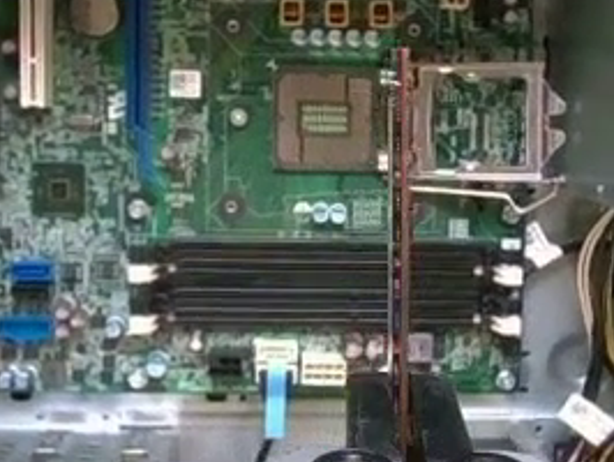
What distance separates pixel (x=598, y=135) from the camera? It's 31.5 centimetres away.
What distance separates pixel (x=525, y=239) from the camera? It's 38.9 centimetres away.
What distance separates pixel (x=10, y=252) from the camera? It's 38.6 centimetres away.
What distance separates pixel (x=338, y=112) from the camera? It's 37.7 centimetres away.
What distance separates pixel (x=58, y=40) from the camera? It's 37.2 centimetres away.
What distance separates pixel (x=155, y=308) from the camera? It's 37.7 centimetres away.
